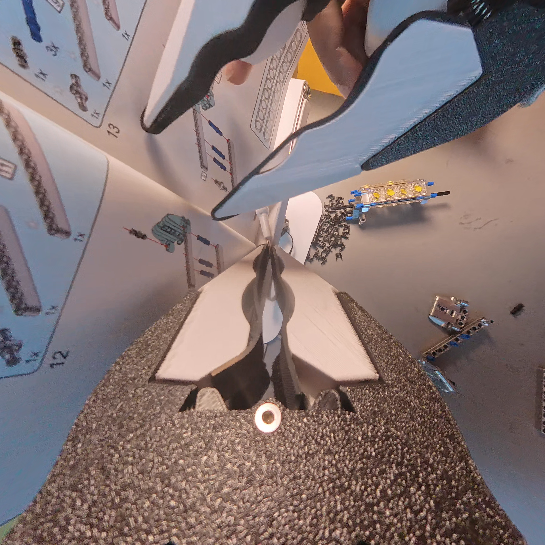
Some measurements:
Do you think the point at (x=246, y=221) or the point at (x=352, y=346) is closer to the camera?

The point at (x=352, y=346)

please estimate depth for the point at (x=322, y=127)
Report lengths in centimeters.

7.8 centimetres

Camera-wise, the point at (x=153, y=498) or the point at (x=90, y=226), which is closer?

The point at (x=153, y=498)

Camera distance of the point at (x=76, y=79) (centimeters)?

7.2 centimetres

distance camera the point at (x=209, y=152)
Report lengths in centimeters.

12.1 centimetres

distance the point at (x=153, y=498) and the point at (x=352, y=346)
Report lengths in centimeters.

6.0 centimetres

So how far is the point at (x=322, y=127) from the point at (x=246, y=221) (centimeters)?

8.2 centimetres

